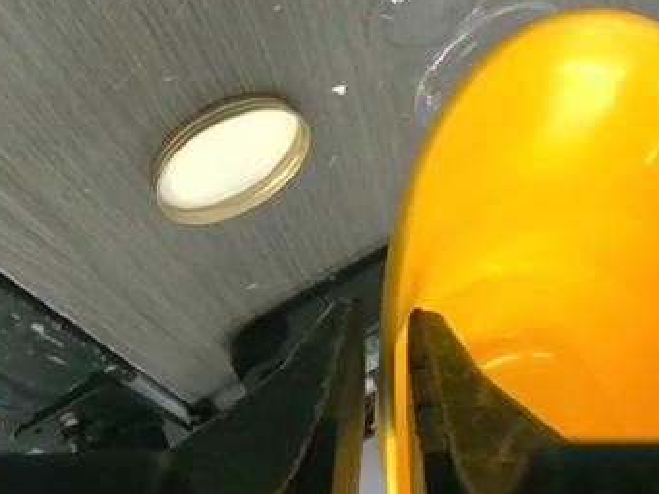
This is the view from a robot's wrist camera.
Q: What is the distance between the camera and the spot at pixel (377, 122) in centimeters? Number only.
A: 48.5
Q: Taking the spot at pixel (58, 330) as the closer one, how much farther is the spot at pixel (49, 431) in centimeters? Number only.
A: 8.6
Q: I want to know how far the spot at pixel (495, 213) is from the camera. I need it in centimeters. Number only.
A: 17.6
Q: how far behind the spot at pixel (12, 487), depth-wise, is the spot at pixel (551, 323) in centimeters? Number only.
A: 15.0
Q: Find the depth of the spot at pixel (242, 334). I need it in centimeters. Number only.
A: 62.5
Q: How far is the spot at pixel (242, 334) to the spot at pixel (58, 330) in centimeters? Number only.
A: 16.3
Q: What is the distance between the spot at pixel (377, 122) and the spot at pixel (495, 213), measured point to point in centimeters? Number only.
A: 31.6
